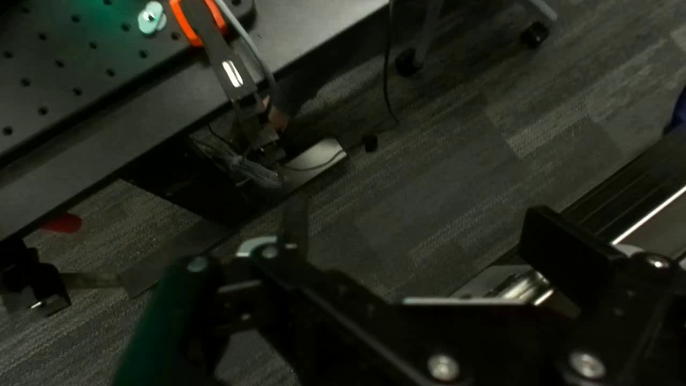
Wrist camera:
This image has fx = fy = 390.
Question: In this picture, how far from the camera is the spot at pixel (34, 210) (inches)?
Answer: 10.5 inches

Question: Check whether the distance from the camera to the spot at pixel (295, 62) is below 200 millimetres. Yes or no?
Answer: no

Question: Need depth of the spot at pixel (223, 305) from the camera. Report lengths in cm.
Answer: 10.9 centimetres

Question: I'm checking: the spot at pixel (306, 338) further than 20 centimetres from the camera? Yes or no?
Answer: no

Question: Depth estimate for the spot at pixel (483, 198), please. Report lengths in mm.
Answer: 1102 millimetres

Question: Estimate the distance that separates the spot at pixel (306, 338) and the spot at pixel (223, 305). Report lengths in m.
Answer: 0.027 metres

